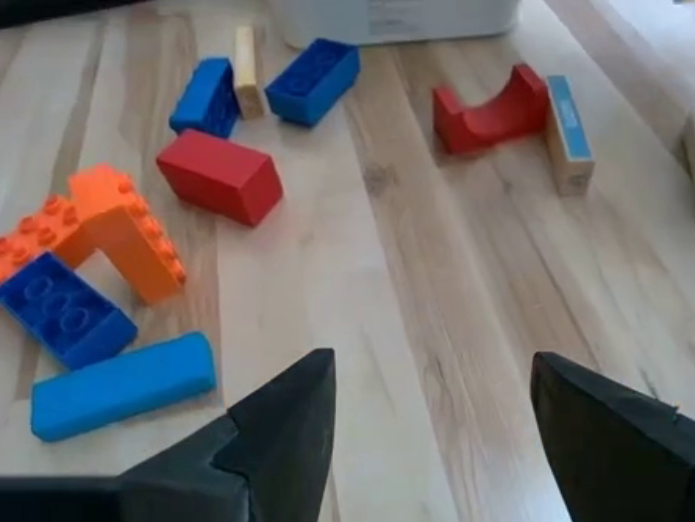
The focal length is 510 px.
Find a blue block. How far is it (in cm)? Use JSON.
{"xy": [64, 313], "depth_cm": 23.3}
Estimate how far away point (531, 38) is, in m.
0.366
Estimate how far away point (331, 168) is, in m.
0.304
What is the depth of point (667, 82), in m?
0.325
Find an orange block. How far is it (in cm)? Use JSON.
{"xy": [124, 227], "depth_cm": 21.8}
